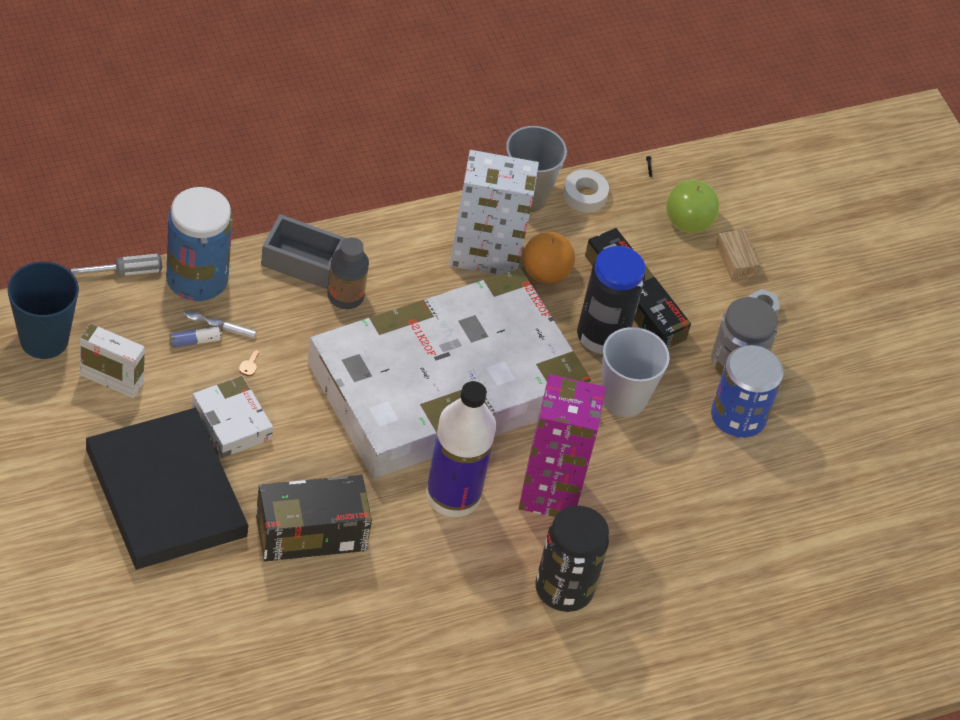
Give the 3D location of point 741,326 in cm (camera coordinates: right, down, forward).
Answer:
(33.6, -4.3, 336.3)

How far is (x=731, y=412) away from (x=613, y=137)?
138.4 centimetres

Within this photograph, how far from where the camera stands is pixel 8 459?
126.98 inches

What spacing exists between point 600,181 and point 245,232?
0.998 metres

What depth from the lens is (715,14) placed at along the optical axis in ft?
15.930

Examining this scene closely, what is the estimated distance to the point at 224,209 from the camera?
3316mm

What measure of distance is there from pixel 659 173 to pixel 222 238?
0.666m

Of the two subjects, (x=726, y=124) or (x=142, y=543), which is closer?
(x=142, y=543)

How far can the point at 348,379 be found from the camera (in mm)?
3290

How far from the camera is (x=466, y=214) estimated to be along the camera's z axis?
3.402m

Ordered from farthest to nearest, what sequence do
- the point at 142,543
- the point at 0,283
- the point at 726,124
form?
the point at 726,124 > the point at 0,283 > the point at 142,543

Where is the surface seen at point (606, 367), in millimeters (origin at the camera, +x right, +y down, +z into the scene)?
(160, 9, 3310)

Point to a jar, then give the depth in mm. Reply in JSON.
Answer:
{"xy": [744, 328], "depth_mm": 3361}

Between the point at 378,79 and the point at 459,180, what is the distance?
26.5 centimetres

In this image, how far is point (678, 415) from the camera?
3.389 metres

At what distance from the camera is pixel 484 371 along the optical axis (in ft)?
10.902

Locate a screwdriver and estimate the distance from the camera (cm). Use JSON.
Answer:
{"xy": [127, 266], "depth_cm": 339.8}

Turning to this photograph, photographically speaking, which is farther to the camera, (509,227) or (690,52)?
(690,52)

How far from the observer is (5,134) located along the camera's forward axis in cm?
447.8
